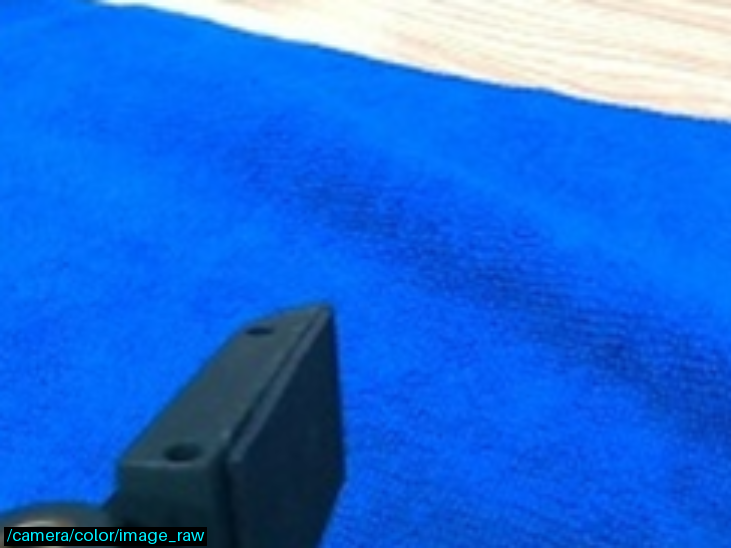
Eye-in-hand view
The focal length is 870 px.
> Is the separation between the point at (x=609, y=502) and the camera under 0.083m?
no
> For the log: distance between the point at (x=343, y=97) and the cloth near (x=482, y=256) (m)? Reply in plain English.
About 0.074m.
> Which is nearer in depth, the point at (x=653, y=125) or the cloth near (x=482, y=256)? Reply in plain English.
Looks like the cloth near (x=482, y=256).
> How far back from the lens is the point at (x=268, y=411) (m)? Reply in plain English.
Close to 0.080m.
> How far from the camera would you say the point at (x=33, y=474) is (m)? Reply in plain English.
I'd estimate 0.168m.
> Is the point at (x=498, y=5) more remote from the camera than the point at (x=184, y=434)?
yes
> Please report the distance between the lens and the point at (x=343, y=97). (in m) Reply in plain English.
0.235m or so.
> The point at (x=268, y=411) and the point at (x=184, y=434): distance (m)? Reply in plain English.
Looks like 0.008m.
